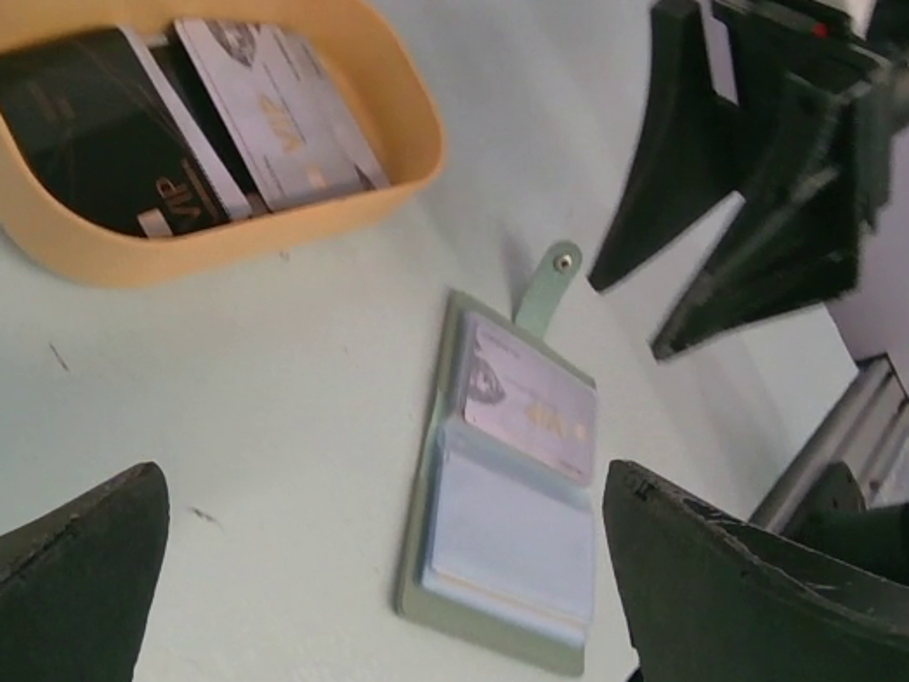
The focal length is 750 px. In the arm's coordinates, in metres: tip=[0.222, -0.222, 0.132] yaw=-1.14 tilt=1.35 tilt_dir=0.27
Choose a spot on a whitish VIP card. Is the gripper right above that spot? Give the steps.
Whitish VIP card: pixel (528, 403)
Going straight down, the gripper lands at: (160, 571)
Offset right in the image ≈ 0.166 m
Offset up in the image ≈ 0.094 m
Image right, in the arm's axes = (cos(yaw), sin(yaw)) = (cos(-1.14), sin(-1.14)) = (0.418, -0.909)
Image up, in the arm's axes = (-sin(yaw), cos(yaw)) = (0.909, 0.418)
Move = offset right × image right + offset up × image up = 0.166 × (0.418, -0.909) + 0.094 × (0.909, 0.418) = (0.155, -0.112) m
New position = tip + move = (0.222, -0.222) + (0.155, -0.112) = (0.377, -0.334) m
Distance to move = √(0.155² + (-0.112)²) = 0.191 m
Lined up (within 0.02 m)? 0.191 ≥ 0.02, so no
